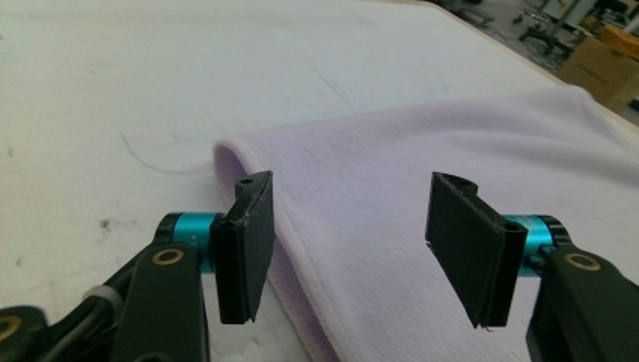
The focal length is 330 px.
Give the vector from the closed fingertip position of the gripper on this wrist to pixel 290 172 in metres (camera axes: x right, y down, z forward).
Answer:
(-0.025, -0.010, 0.052)

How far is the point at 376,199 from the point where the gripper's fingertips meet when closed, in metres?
0.07

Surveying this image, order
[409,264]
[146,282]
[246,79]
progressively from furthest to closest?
[246,79]
[409,264]
[146,282]

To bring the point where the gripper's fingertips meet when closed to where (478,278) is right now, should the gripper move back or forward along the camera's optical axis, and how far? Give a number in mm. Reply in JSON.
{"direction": "back", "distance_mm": 39}

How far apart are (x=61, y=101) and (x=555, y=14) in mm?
4500

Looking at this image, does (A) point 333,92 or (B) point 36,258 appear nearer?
(B) point 36,258

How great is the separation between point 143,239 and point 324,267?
72 millimetres

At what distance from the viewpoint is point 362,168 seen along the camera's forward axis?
18.7 cm

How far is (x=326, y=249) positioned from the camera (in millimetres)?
143

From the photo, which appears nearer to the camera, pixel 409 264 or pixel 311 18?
pixel 409 264

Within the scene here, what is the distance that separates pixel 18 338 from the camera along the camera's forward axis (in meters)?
0.05

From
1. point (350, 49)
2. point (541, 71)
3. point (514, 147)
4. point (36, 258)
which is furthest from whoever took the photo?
point (541, 71)

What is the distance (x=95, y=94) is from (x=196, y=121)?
55 millimetres

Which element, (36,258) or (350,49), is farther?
(350,49)

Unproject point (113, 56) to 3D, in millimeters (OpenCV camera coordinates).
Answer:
(-128, -77, 202)

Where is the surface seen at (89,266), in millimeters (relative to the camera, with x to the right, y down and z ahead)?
(-80, 30, 113)

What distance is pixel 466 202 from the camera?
0.08 meters

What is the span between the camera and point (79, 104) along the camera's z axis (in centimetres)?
16.6

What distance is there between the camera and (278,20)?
0.31 metres

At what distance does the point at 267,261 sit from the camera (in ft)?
0.29

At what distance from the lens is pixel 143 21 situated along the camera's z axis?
0.797 feet

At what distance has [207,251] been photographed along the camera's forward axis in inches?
2.92

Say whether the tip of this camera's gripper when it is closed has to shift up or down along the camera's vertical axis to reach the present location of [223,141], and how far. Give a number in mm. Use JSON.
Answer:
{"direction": "up", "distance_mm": 24}

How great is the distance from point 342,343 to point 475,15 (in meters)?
3.80

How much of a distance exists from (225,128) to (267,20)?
0.17 meters

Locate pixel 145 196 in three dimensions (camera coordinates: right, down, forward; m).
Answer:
(-0.074, 0.007, 0.139)

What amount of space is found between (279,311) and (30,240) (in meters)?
0.09
